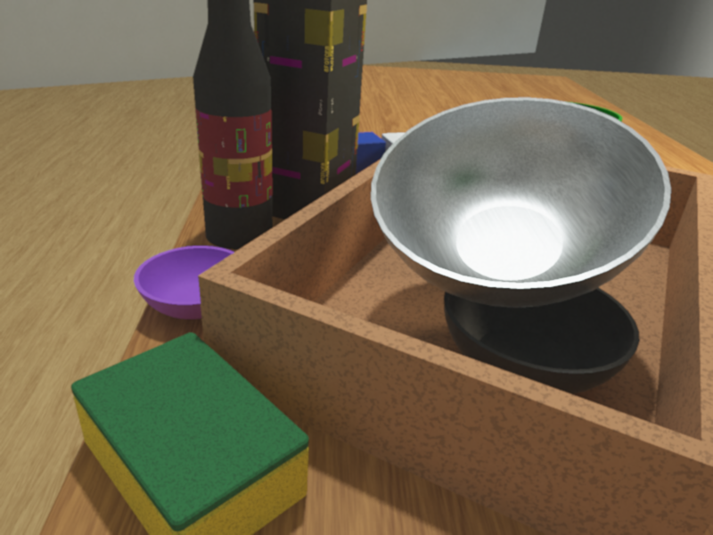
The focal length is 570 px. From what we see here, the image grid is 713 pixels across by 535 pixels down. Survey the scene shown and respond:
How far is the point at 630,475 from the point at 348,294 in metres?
0.242

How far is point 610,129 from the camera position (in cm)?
38.1

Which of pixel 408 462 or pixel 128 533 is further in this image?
pixel 408 462

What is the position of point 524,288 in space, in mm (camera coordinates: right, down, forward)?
(88, 11, 298)

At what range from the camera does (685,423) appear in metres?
0.260

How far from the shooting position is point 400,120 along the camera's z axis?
2.846ft

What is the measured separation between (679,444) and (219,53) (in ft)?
1.228

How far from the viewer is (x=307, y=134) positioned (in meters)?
0.493

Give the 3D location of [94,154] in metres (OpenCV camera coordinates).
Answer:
(-1.111, -0.477, 2.394)

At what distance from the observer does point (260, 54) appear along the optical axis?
43.4cm

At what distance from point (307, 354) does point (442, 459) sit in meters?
0.086

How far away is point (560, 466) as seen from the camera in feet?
0.817

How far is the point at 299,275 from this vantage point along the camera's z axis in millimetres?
389

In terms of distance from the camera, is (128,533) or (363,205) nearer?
(128,533)

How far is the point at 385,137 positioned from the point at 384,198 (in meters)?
0.302

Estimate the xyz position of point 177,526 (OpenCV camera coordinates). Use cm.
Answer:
(-6.9, 10.1, 22.0)

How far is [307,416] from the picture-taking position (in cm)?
31.6

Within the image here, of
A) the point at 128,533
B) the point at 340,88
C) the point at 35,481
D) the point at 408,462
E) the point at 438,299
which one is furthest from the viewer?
the point at 35,481

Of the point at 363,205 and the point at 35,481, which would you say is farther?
the point at 35,481

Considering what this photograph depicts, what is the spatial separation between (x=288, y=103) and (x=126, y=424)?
31.5cm

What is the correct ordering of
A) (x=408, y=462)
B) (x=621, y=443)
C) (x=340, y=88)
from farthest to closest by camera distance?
(x=340, y=88), (x=408, y=462), (x=621, y=443)

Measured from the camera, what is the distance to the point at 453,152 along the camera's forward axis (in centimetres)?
42.7

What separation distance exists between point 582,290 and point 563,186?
0.422 ft
